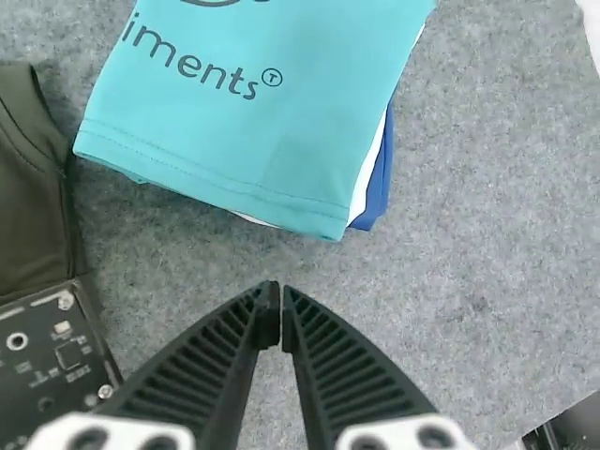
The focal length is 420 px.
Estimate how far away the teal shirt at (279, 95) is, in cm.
24.3
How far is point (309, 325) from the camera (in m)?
0.114
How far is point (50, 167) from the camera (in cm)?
22.5
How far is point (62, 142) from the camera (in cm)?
22.9
